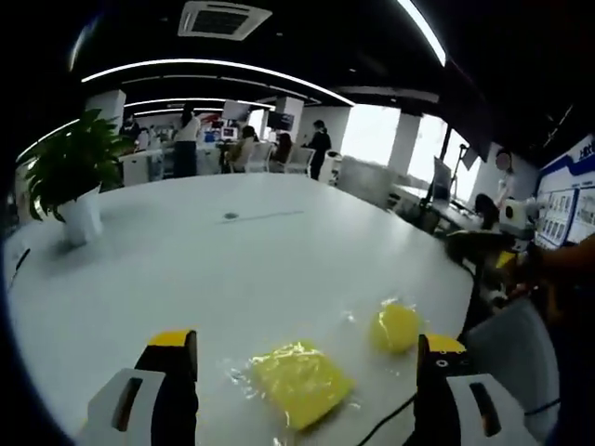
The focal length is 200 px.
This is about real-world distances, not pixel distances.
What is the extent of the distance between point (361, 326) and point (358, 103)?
6025 millimetres

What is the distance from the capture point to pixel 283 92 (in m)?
4.740

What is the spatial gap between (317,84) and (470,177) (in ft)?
13.329

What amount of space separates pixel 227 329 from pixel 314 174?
3.514m

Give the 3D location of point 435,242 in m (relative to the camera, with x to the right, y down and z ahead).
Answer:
(0.506, 0.001, 0.664)

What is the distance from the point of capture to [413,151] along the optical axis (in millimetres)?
3910

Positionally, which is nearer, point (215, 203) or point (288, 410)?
point (288, 410)

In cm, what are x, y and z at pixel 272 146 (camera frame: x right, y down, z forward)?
(-52.9, -145.2, 267.9)

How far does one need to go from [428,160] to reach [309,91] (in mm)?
3789

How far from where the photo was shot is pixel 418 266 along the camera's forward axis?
18.66 inches

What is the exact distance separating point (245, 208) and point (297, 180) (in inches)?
22.50

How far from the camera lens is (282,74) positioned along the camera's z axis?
297.6 cm

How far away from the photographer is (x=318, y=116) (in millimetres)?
5479

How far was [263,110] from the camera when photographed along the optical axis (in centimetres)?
568.5

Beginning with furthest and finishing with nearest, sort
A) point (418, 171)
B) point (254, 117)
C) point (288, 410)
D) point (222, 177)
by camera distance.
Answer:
point (254, 117)
point (418, 171)
point (222, 177)
point (288, 410)

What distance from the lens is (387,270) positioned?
16.75 inches

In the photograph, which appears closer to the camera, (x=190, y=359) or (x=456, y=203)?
(x=190, y=359)

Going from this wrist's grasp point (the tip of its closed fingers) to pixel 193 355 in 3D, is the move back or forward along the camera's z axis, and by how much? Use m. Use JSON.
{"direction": "back", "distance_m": 0.041}

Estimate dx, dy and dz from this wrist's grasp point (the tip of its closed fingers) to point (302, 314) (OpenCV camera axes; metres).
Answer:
(-0.005, 0.055, 0.152)

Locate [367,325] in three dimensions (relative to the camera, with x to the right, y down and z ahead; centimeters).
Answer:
(9.2, 12.8, 27.6)

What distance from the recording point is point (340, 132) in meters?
5.119

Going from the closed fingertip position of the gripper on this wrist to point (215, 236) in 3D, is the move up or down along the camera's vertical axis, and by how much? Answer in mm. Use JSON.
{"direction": "up", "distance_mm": 65}

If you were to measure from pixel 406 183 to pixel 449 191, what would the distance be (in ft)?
11.034

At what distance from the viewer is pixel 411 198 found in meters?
1.938

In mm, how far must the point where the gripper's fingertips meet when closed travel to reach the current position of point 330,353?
139

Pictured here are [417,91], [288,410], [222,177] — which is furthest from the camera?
[417,91]

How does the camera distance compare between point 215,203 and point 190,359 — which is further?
point 215,203
